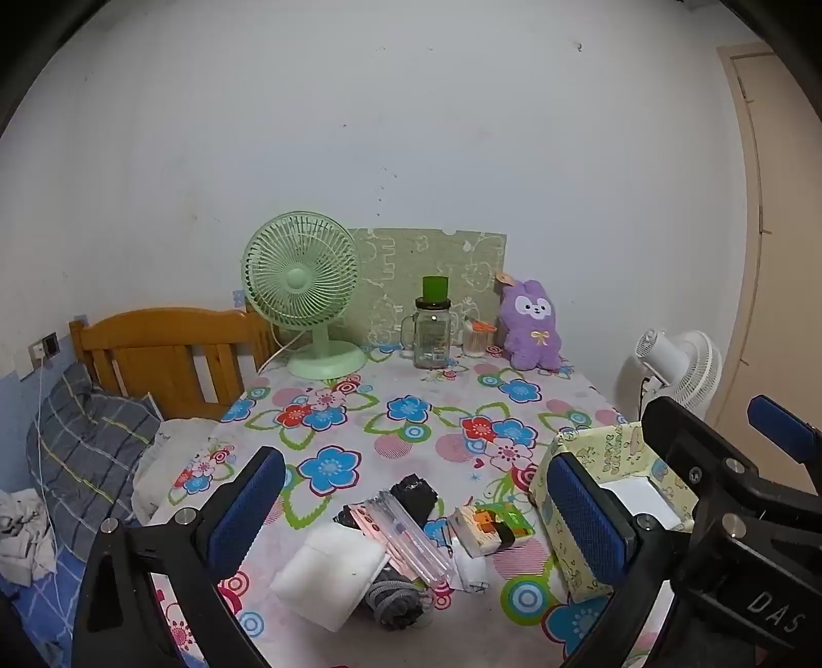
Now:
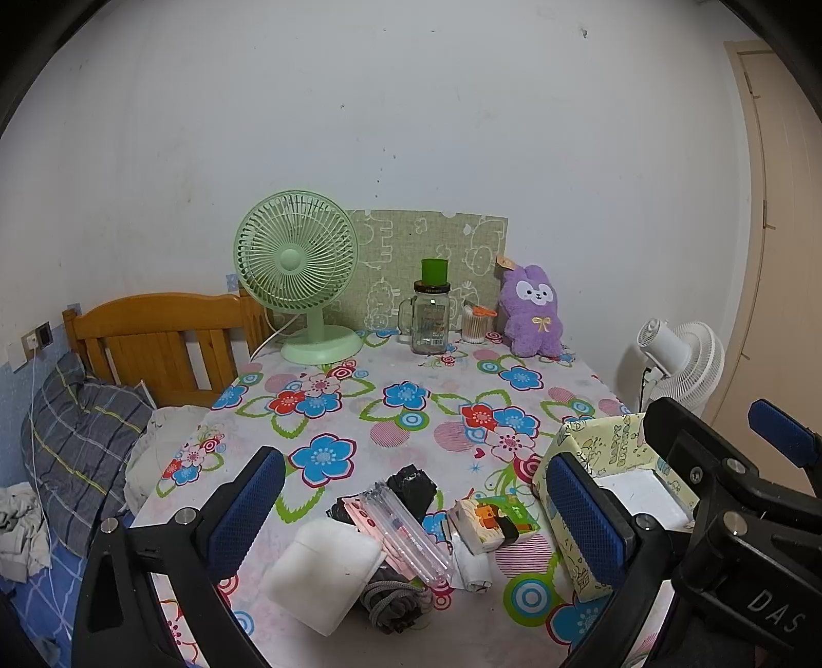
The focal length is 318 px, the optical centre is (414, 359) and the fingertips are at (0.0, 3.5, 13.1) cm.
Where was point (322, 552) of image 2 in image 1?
[330, 555]
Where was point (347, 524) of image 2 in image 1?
[352, 529]
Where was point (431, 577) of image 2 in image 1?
[432, 578]
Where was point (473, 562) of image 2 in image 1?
[472, 564]
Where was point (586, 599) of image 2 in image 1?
[580, 600]
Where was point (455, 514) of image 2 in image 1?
[455, 520]
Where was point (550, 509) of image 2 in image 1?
[546, 515]
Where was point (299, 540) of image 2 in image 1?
[308, 544]
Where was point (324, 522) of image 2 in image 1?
[331, 528]
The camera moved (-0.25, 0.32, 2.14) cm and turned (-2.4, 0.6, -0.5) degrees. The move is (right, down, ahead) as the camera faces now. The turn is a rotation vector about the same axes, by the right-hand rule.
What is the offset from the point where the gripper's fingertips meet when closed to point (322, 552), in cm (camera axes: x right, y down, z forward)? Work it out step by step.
Match in image 1: (330, 555)
Lens distortion: too large to triangulate
Estimated depth ≈ 20.1 cm
Right of the camera ≈ -6.9 cm
Down from the camera ≈ 14.6 cm
Offset = (right, down, depth) - fingertips = (-6.9, 14.6, 20.1) - (0.0, 3.5, 13.1) = (-6.9, 11.1, 7.0) cm
Would closing now pinch that exact spot? no
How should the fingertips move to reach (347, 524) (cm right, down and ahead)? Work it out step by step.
Match in image 1: (352, 529)
Lens distortion: too large to triangulate
Estimated depth ≈ 23.4 cm
Right of the camera ≈ -5.6 cm
Down from the camera ≈ 13.7 cm
Offset = (right, down, depth) - fingertips = (-5.6, 13.7, 23.4) - (0.0, 3.5, 13.1) = (-5.6, 10.2, 10.3) cm
Would closing now pinch that exact spot? no
